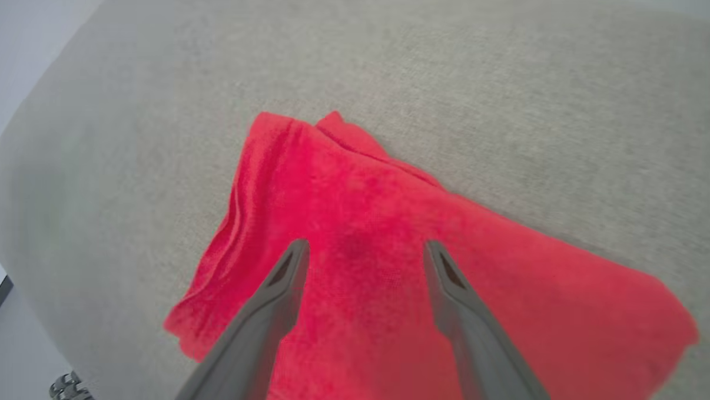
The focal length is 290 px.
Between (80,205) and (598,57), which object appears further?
(80,205)

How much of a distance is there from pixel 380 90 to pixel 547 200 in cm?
13.2

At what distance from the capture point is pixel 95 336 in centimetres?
22.5

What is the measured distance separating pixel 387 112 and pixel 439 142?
44 millimetres

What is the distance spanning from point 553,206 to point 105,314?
33.3 cm

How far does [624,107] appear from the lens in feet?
0.555

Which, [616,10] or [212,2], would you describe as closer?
[616,10]

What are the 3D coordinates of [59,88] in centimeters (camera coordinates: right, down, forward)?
(-38.7, -14.6, 38.1)

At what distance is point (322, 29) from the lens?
0.260 meters

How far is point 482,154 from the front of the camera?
0.177 metres

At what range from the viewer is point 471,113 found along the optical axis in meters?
0.190

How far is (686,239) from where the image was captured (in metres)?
0.134

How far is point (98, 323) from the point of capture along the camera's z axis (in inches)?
8.97

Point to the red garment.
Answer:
(368, 203)

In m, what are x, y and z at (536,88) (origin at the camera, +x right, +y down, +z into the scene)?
(0.117, -0.072, 0.187)

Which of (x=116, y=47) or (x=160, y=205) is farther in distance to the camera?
(x=116, y=47)

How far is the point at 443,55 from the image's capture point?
0.709ft

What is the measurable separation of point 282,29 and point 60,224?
288mm
